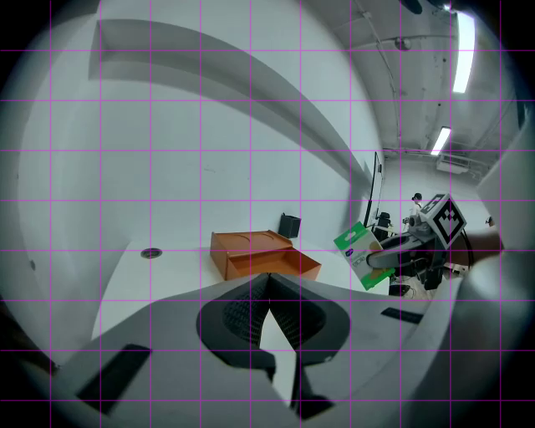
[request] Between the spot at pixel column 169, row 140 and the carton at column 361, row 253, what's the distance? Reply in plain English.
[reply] Straight-line distance, the spot at pixel column 169, row 140 to the carton at column 361, row 253: 0.634 m.
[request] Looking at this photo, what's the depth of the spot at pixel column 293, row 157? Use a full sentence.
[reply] The depth of the spot at pixel column 293, row 157 is 0.725 m.
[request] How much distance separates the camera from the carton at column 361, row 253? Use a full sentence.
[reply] The carton at column 361, row 253 lies at roughly 0.211 m from the camera.
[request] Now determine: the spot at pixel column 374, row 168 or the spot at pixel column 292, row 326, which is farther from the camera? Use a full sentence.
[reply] Looking at the spot at pixel column 374, row 168 and the spot at pixel column 292, row 326, the one further back is the spot at pixel column 374, row 168.
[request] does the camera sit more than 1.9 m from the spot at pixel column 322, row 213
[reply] No
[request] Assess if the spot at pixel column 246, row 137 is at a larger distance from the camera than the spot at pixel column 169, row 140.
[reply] Yes
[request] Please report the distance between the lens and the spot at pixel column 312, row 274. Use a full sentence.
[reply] Seen from the camera, the spot at pixel column 312, row 274 lies at a depth of 0.328 m.
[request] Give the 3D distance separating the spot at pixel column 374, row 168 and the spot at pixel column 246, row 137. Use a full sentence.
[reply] A string stretched from the spot at pixel column 374, row 168 to the spot at pixel column 246, row 137 would measure 1.565 m.
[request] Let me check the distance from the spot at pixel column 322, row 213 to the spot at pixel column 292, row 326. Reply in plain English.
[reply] Straight-line distance, the spot at pixel column 322, row 213 to the spot at pixel column 292, row 326: 1.165 m.
